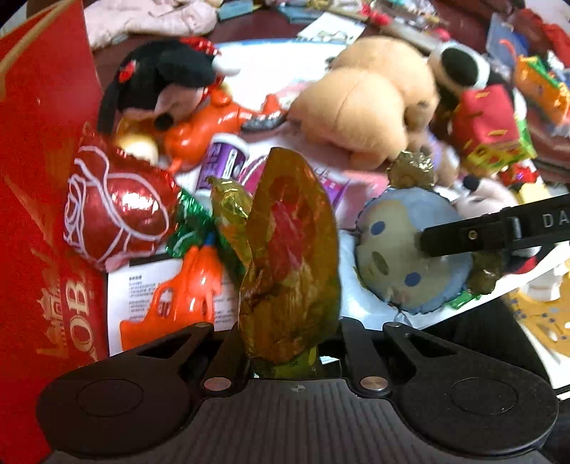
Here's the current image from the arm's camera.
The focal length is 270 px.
Q: I need to know if pixel (459, 177) is closer than 13 centimeters to the camera.
A: No.
Q: Depth of pixel (255, 381) from the viewer (centimetres)? Leave out the unit.
A: 6.1
Q: Which has the larger distance to the camera, the red foil balloon at (118, 211) or the tabletop at (271, 68)?
A: tabletop
Q: what depth is pixel (87, 224) at
(Unit: centimetres) Leave out the unit.
A: 16.6
Q: Guess how far pixel (133, 48) is from the lens. (Unit: centimetres) Leave out the unit.
A: 45.1
Q: Need depth of pixel (362, 183) from the camera. (Unit: centimetres) Leave out the unit.
A: 26.4
Q: Measure how far the red foil balloon at (118, 211) and the tabletop at (271, 68) are from each other. (Unit: centimetres) Leave out the unit.
A: 36.7
Q: If I'm looking through this camera, how far away is pixel (319, 121) (centimetres)? Leave out the unit.
A: 24.6
